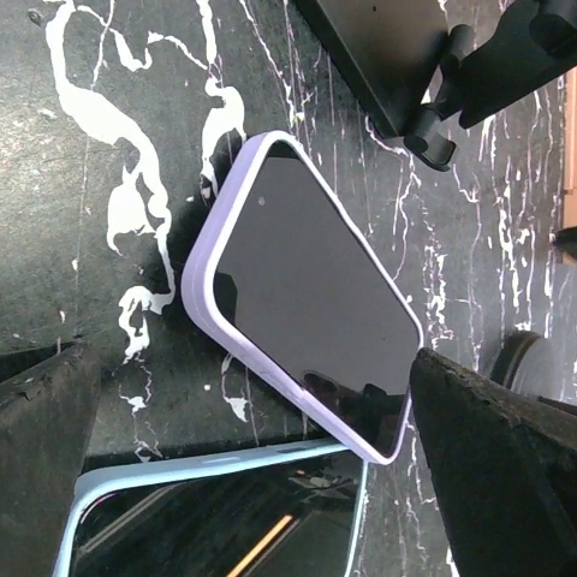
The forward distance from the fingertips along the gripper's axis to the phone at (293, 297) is 4 cm.
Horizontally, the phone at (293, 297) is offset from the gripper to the right.
